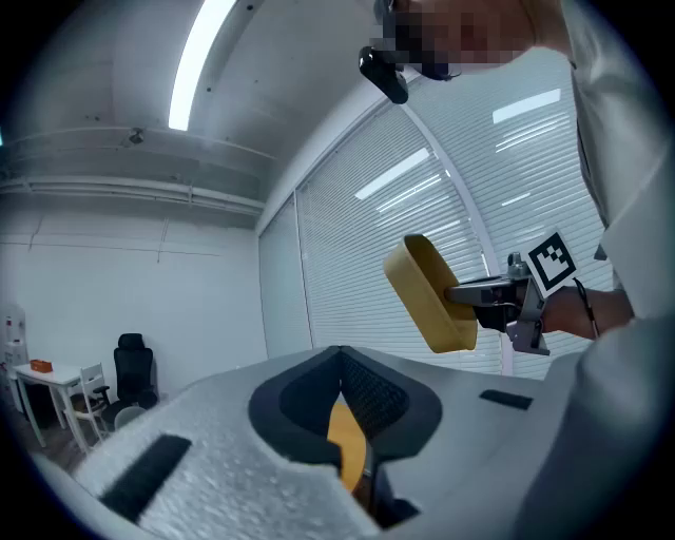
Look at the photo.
In this image, the depth of point [242, 273] is roughly 2.0 metres.
Out of point [195, 326] and point [329, 195], the one further from the camera is point [195, 326].
In camera coordinates, point [245, 297] has a depth of 2.0 metres.
